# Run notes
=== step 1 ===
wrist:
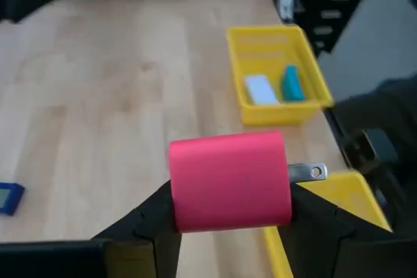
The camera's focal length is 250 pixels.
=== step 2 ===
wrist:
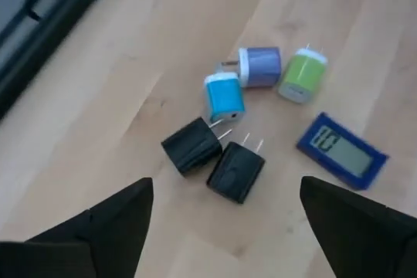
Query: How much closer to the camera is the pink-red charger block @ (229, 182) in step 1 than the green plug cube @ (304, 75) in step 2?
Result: 12cm.
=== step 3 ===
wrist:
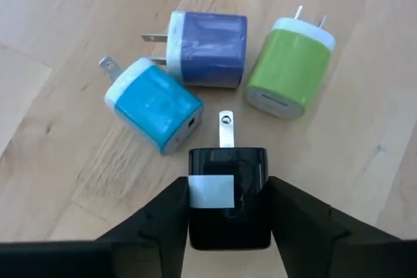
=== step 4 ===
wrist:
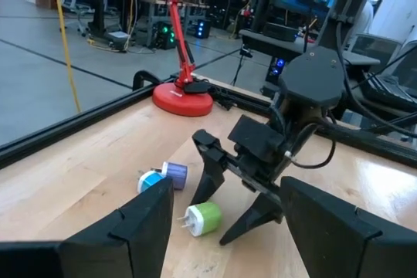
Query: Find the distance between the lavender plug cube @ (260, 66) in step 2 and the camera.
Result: Around 21cm.
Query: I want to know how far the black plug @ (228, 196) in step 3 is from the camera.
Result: Around 9cm.
